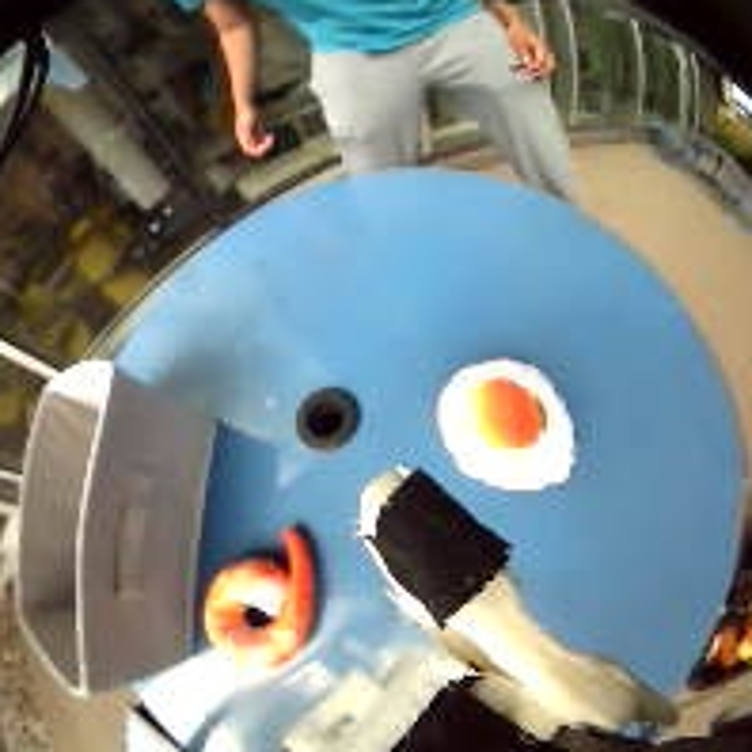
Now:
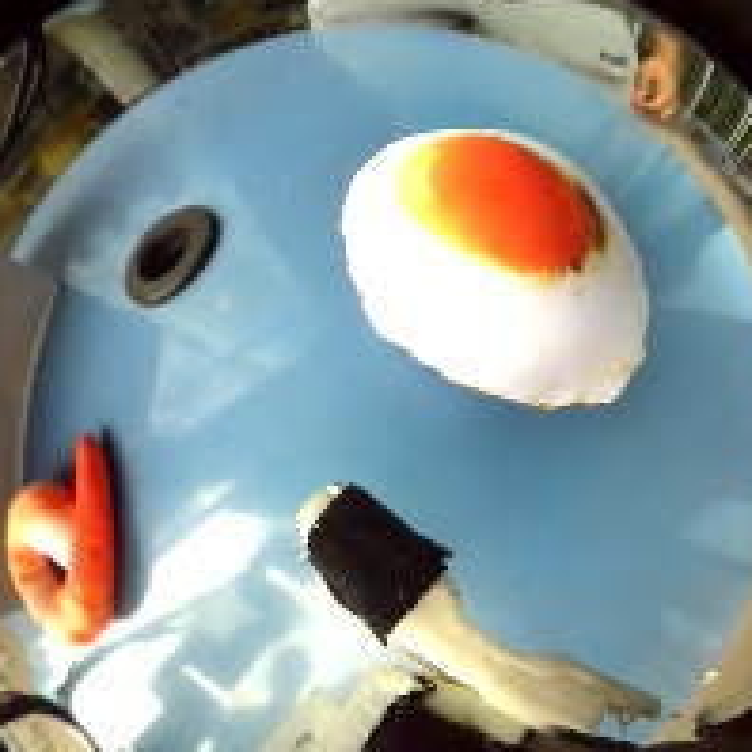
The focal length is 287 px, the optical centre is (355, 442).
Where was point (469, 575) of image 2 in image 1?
[519, 573]
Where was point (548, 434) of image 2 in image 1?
[545, 500]
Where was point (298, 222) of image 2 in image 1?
[406, 405]
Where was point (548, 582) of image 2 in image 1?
[560, 572]
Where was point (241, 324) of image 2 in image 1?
[389, 465]
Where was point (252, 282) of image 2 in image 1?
[390, 442]
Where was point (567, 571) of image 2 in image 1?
[569, 565]
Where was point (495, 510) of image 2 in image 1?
[526, 540]
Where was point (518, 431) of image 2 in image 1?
[530, 501]
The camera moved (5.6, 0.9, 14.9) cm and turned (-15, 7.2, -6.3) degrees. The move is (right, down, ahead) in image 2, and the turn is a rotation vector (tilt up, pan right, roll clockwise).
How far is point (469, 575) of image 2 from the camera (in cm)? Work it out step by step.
In image 1: (519, 573)
Lens distortion: too large to triangulate
Depth ≈ 11.5 cm
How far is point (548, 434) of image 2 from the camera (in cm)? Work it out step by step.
In image 1: (545, 500)
Lens distortion: too large to triangulate
Depth ≈ 11.2 cm
